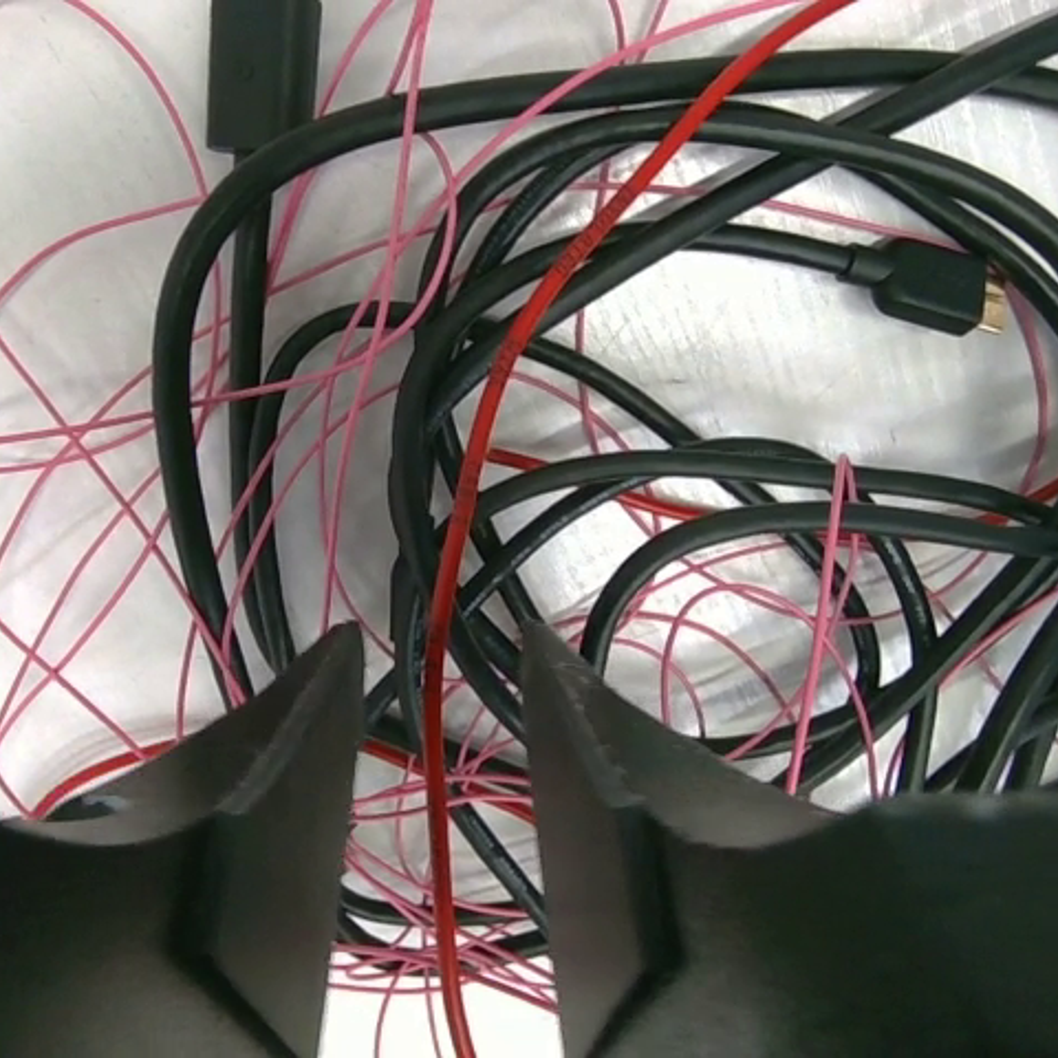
The black USB plug at pixel x=924, y=285 appears at a camera distance of 16.4 centimeters.
To grasp the black USB plug at pixel x=924, y=285, the gripper must open about 1.5 centimeters.
